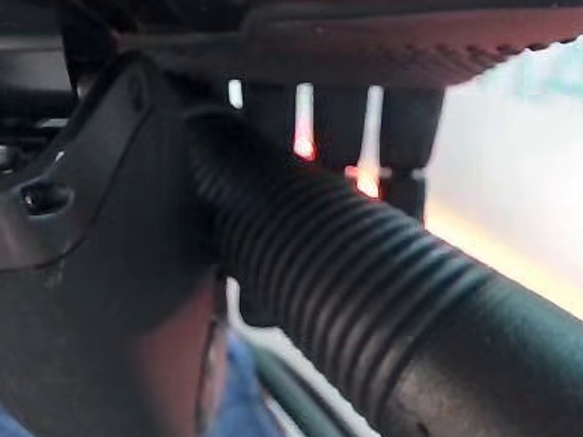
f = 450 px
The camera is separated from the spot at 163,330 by 78 millimetres.
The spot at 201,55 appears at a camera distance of 75 millimetres.
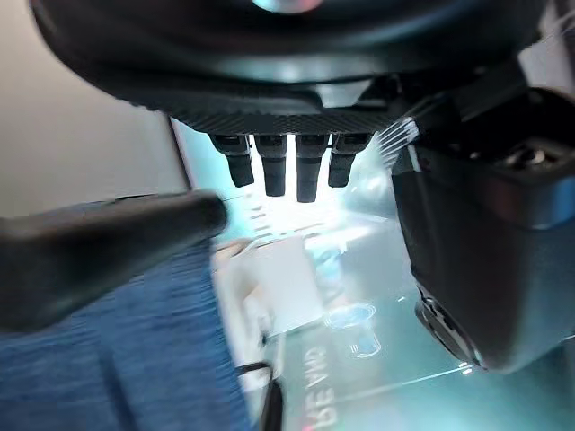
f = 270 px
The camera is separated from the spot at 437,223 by 67 millimetres.
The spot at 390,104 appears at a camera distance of 61 millimetres.
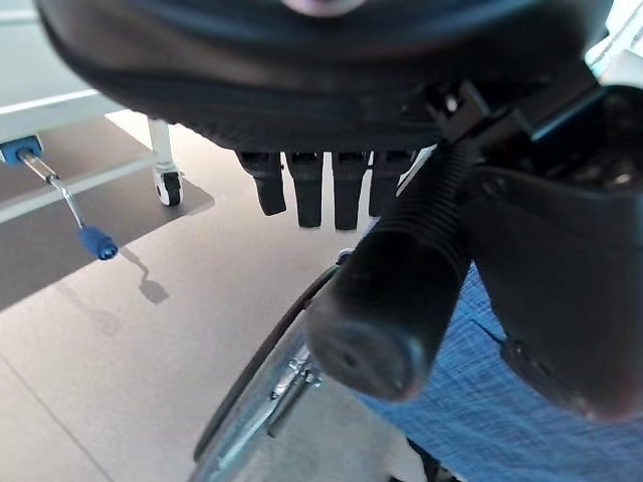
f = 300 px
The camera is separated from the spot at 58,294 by 627 millimetres.
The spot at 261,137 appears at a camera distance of 75 millimetres.
